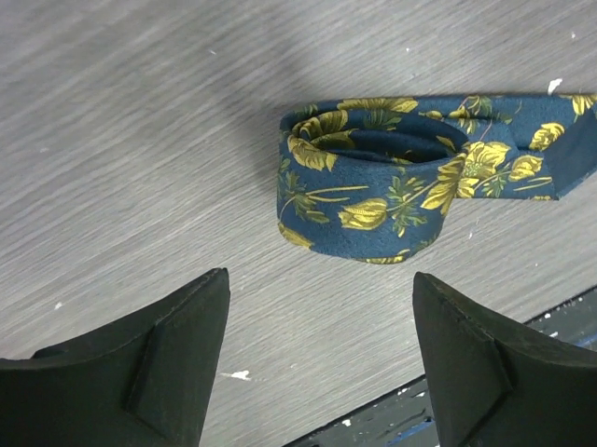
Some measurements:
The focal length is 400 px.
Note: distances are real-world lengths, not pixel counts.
- the spot at (515, 137) / the spot at (419, 302) distance: 15.2 cm.
- the spot at (320, 168) vs the spot at (10, 197) nearer camera: The spot at (320, 168).
- distance from the spot at (320, 168) to the spot at (540, 133): 15.3 cm.
- distance camera to the spot at (540, 133): 22.9 cm.
- the spot at (515, 137) depth estimate: 23.0 cm.
